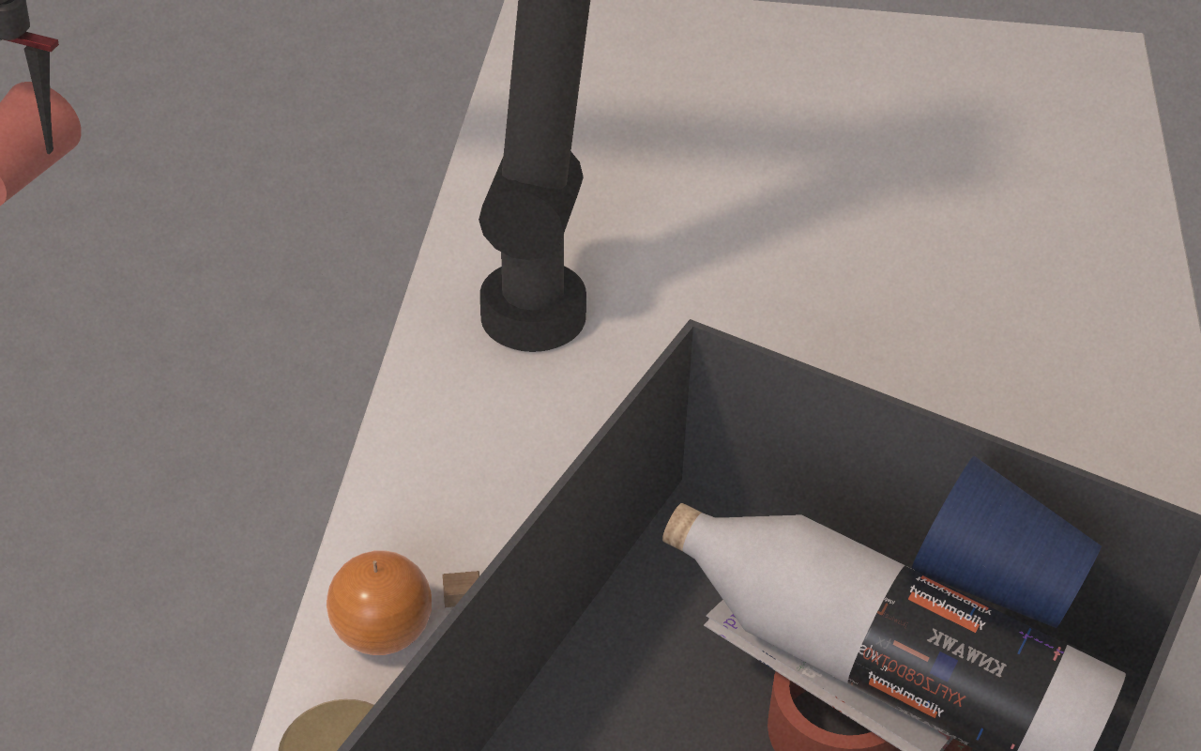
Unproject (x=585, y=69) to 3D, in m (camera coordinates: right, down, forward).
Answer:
(-0.016, -0.330, 1.809)

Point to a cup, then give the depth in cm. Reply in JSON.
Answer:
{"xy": [1006, 547], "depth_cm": 108.7}

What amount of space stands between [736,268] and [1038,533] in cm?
54.4

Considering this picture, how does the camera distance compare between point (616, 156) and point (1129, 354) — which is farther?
point (616, 156)

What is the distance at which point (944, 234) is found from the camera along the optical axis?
1611mm

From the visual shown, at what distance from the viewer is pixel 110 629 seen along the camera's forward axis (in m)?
2.362

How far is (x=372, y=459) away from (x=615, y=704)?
12.37 inches

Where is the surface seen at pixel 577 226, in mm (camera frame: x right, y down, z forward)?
(-22, -143, 1610)

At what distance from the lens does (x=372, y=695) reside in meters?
1.208

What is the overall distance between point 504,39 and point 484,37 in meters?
1.700

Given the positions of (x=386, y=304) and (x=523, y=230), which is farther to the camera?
(x=386, y=304)

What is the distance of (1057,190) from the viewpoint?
166.6cm

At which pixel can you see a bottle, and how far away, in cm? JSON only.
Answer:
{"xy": [900, 634], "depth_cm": 107.5}

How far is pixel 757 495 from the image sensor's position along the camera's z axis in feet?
4.358

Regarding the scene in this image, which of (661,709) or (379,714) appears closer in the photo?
(379,714)

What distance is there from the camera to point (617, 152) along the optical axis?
1.699 m

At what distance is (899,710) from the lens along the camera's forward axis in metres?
1.104

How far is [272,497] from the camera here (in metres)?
2.551

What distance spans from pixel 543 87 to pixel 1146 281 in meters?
0.627
